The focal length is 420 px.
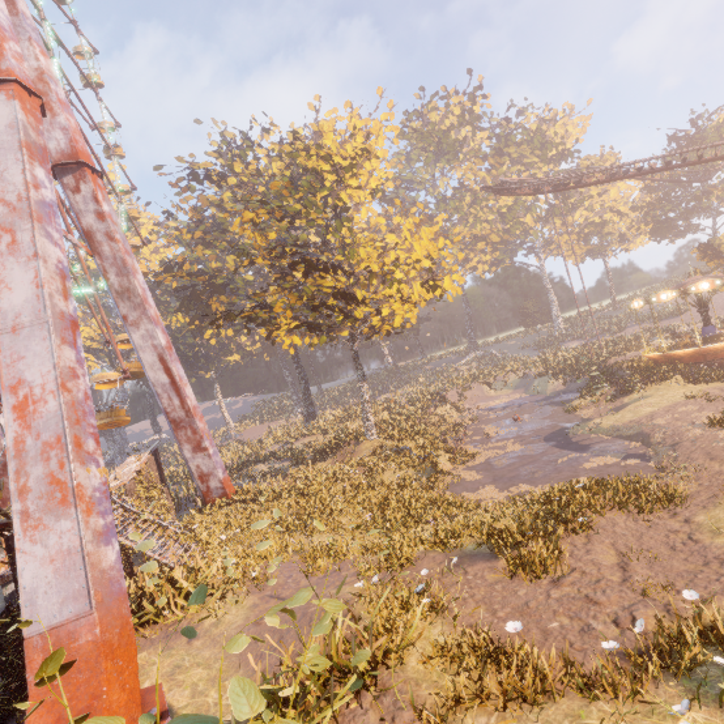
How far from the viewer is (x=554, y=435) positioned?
67.9 ft

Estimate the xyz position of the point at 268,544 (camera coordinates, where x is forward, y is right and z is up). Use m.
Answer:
(9.92, -2.22, -4.33)

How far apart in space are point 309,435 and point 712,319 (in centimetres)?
4104

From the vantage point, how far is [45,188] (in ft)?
35.9

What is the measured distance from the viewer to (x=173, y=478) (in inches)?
1298

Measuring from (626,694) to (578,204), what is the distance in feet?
214

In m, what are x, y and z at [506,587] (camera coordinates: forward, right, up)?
(8.10, 2.80, -4.37)

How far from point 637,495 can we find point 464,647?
719cm

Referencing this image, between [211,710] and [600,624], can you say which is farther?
[211,710]

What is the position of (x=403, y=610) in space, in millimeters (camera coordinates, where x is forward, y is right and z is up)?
(7666, 757, -4571)

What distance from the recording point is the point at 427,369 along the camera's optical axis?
7424cm

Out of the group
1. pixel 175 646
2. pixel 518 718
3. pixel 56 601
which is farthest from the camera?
pixel 175 646

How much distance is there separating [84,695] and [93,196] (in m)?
16.4

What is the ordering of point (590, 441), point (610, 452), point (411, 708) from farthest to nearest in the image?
point (590, 441), point (610, 452), point (411, 708)

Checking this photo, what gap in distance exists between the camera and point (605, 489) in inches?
441

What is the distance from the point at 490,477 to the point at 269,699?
1268 centimetres

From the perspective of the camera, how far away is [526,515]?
34.1 ft

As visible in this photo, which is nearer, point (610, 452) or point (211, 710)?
point (211, 710)

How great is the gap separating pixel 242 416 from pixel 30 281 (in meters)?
72.1

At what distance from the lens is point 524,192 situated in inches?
1527

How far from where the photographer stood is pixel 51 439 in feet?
26.5

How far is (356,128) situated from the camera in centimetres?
2149
